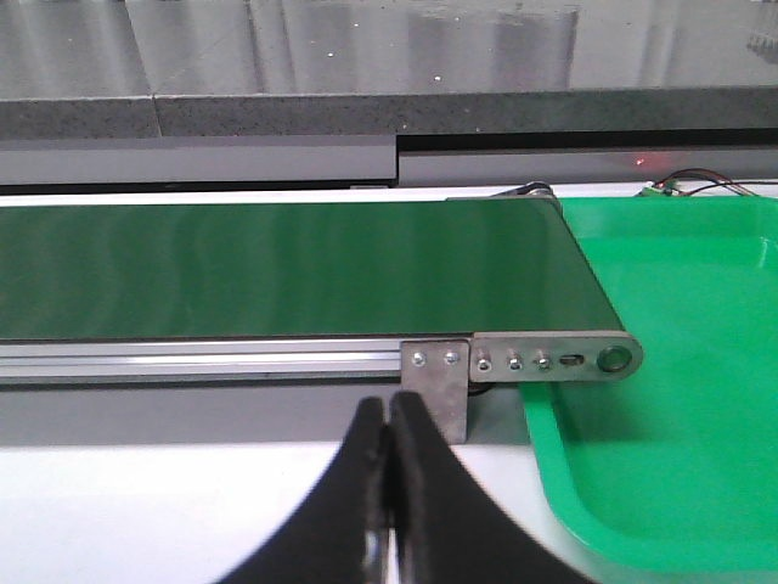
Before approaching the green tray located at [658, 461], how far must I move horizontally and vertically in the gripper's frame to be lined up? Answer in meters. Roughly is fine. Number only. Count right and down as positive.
0.13, 0.12
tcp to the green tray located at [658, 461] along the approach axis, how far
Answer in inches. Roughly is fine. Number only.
6
